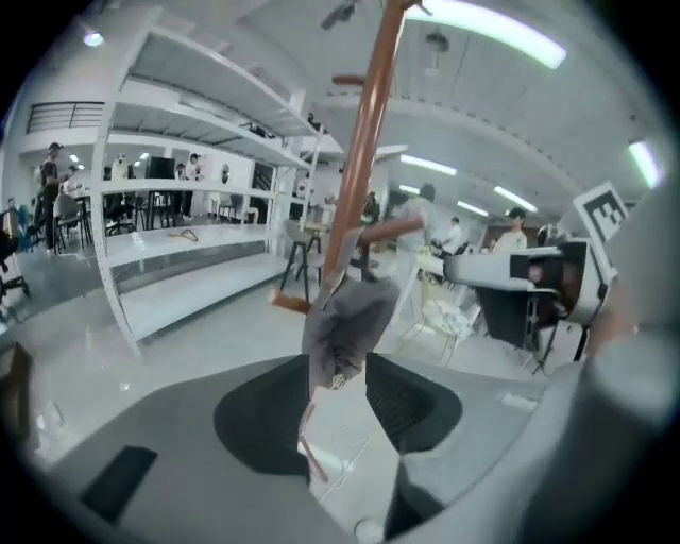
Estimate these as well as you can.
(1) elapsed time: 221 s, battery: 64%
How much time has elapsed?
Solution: The elapsed time is 221 s.
(2) how far away is the spot at (289,291) from the camera in this shot
[millimeters] Format: JSON
Solution: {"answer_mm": 1819}
(3) Find the distance between the spot at (342,196) and the camera. [millimeters] Format: JSON
Solution: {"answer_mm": 183}
(4) Please report the distance between the lens and the rack pole at (361,160). [millimeters] Format: JSON
Solution: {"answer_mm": 161}
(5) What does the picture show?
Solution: A fisheye view of a bright workshop-like room with a brown pegged pole up close, white shelves, and several people in the background.
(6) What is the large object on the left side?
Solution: It is a white shelving rack with several mostly empty shelves.
